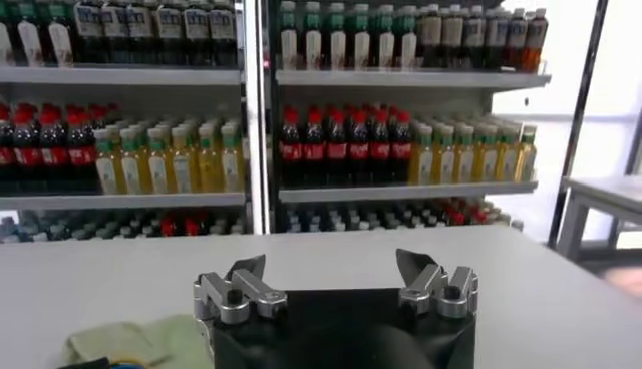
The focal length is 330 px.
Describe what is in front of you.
A white tabletop is in front of me, with a pale green cloth at the lower left. Behind it are shelves filled with rows of bottled drinks, some dark and some yellow. Another table stands in a bright area on the right.
Could you figure out which of the spot at (x=141, y=342) and the point at (x=499, y=201) is farther away?
point at (x=499, y=201)
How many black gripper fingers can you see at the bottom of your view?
Two
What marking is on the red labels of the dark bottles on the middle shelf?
White lettering
